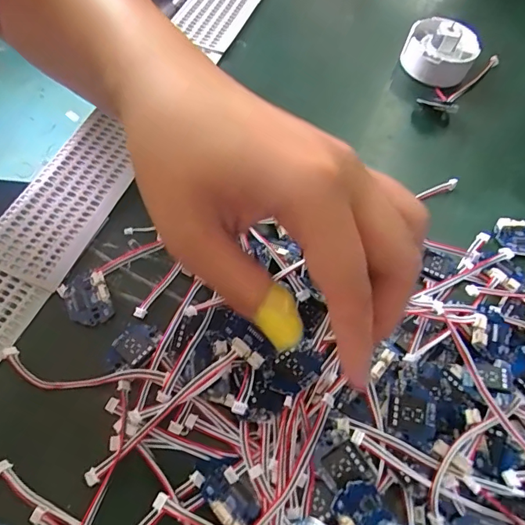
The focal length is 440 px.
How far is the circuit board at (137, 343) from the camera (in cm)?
22.6
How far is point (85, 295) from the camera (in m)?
0.23
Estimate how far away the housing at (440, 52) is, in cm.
35.0
